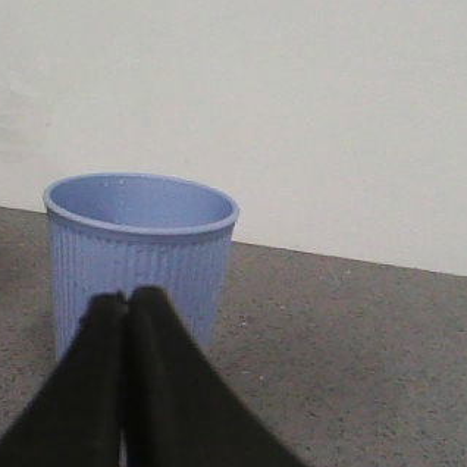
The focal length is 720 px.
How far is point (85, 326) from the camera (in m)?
0.097
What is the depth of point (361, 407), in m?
0.356
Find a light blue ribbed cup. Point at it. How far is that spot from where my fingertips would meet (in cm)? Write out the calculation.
Where the fingertips would meet: pixel (137, 342), depth: about 11.7 cm
Light blue ribbed cup: pixel (125, 229), depth: about 25.8 cm
Forward = object depth - fingertip depth = 25.8 - 11.7 = 14.1 cm
Right of the fingertips: about -0.3 cm
Down from the fingertips: about -0.2 cm
Straight-line distance = sqrt(forward^2 + right^2 + down^2) = sqrt(14.1^2 + (-0.3)^2 + (-0.2)^2) = 14.1 cm
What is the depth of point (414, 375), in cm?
39.2
